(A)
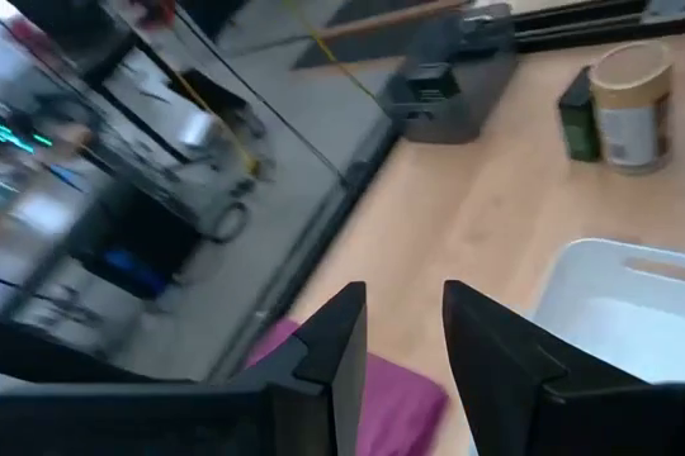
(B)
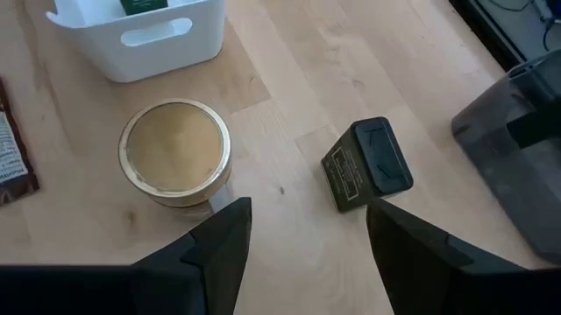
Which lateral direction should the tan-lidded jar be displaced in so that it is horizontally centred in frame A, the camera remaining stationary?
left
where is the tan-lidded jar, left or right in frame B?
left
